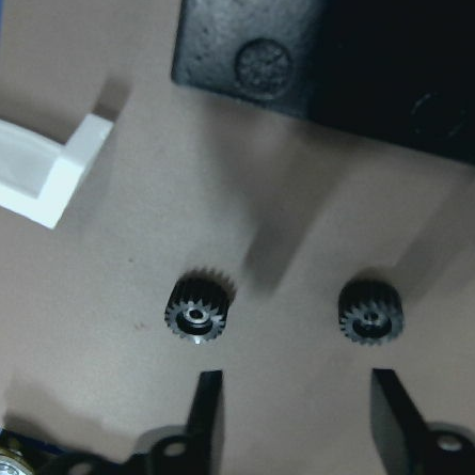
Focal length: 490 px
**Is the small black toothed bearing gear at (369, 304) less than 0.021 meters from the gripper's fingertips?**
no

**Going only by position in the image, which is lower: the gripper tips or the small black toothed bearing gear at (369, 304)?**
the gripper tips

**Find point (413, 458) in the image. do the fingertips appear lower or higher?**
higher

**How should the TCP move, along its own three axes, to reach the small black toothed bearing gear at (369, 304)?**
right: 0.025 meters / up: 0.029 meters / forward: 0.006 meters

